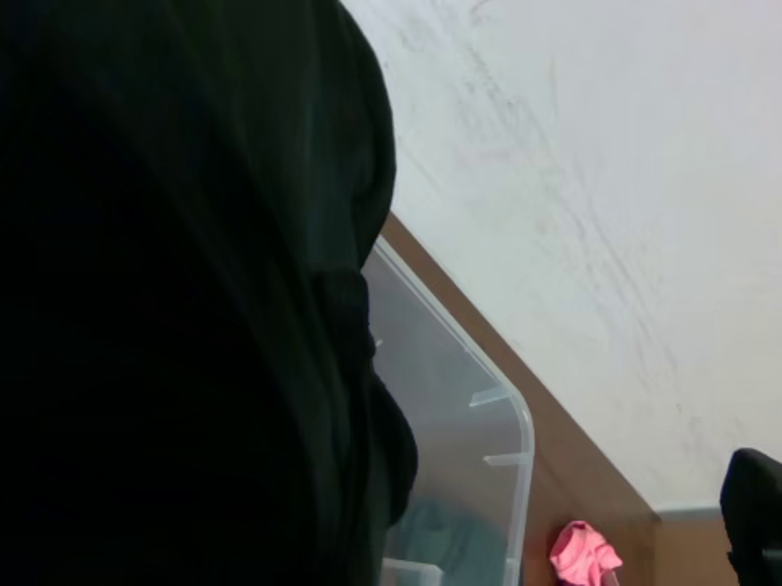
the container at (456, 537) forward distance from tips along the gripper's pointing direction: 4.5 inches.
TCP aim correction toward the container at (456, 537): 0.0 inches right; 6.1 inches down.
